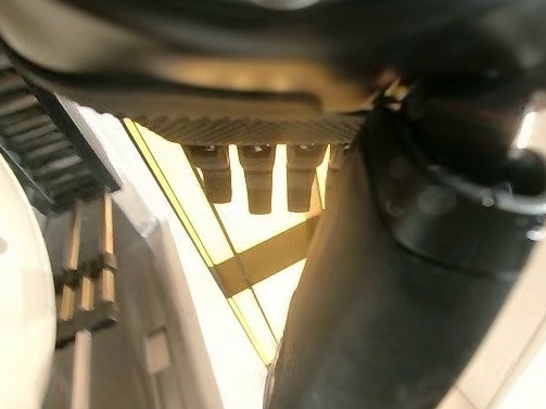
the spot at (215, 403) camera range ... 0.281m
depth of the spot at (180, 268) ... 0.430m
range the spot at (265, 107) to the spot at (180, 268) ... 0.404m
